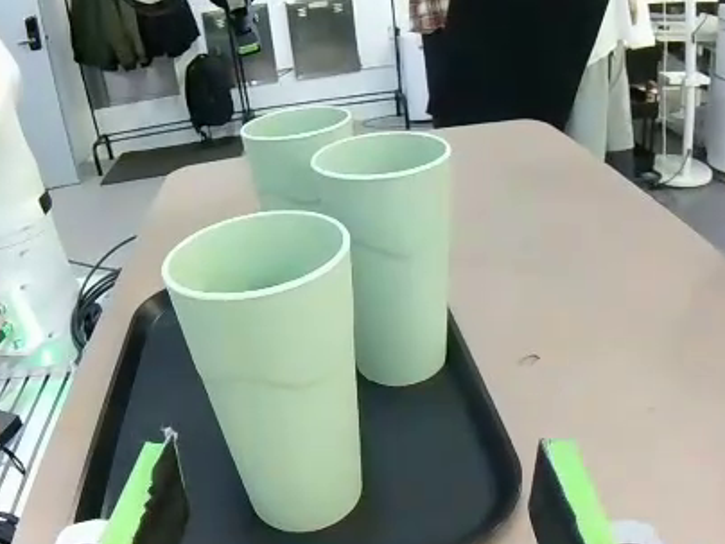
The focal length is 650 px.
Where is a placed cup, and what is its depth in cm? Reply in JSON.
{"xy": [244, 331], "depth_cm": 26.4}
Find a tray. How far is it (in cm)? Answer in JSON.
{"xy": [440, 462], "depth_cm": 37.3}
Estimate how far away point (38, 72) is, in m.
3.53
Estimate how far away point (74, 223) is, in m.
3.31
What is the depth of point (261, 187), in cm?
48.8
